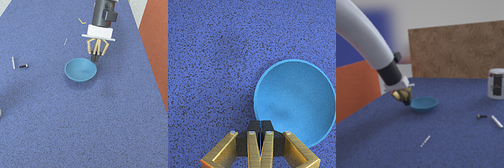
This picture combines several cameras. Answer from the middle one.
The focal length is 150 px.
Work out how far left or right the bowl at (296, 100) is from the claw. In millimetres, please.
From here, 49 millimetres to the right.
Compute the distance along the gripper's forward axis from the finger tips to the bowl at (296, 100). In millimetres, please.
52 millimetres forward.
